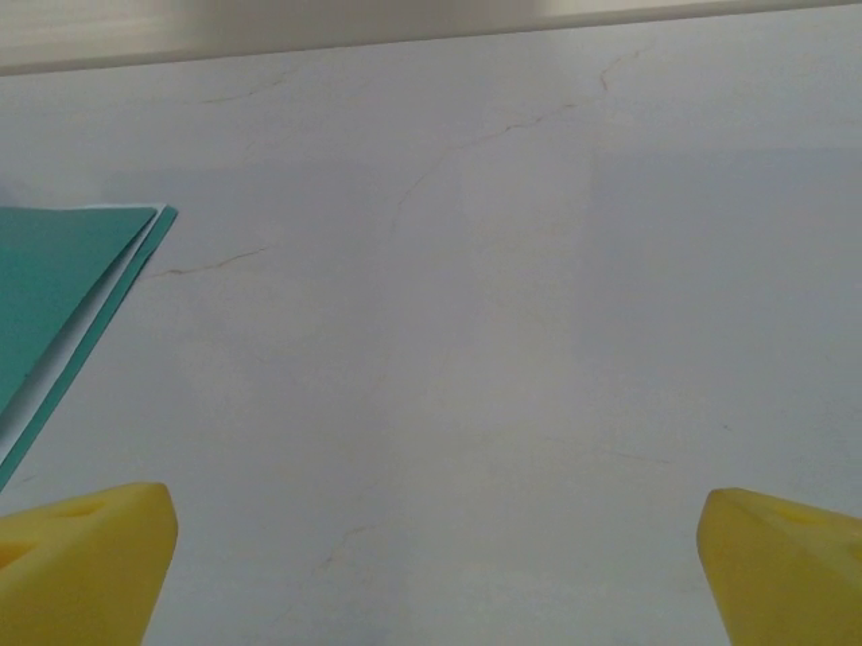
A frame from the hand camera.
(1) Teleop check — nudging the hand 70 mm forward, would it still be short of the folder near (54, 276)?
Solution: Yes
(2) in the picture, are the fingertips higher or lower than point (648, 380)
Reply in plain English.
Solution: The fingertips are lower in the picture.
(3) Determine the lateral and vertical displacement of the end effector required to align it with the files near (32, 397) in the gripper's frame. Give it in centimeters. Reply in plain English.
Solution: The in-plane displacement from the gripper axis to the files near (32, 397) amounts to 16.4 cm to the left and 5.2 cm down.
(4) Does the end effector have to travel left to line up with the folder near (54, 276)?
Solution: Yes
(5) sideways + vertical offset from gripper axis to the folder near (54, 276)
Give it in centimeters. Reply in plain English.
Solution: Aligning the claw with the folder near (54, 276) in the tool frame takes 18.8 cm to the left and 2.4 cm down.
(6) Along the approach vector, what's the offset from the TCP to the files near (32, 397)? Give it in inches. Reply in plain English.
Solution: Projected onto the approach axis, the distance from the fingertips to the files near (32, 397) comes to 4.2 in.
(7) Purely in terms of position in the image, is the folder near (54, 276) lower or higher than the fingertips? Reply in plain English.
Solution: In the image, the folder near (54, 276) appears higher than the fingertips.
